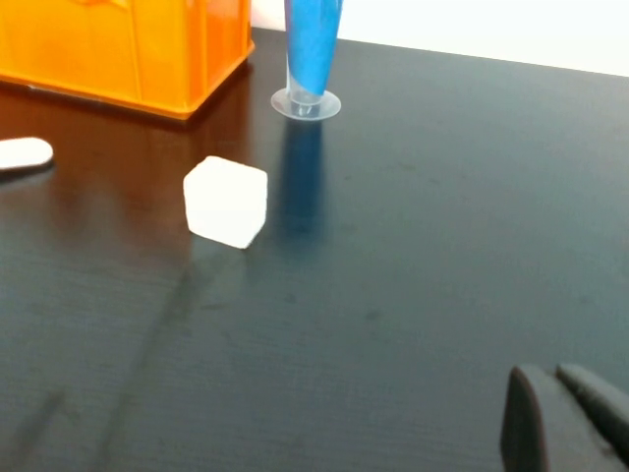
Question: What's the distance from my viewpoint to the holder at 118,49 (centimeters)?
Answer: Roughly 40.4cm.

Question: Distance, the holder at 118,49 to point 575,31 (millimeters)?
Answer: Close to 416mm.

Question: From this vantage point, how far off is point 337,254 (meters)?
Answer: 0.338m or so.

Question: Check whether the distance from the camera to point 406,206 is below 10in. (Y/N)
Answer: N

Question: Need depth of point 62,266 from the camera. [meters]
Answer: 0.309m.

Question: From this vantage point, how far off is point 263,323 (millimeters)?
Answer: 293mm.

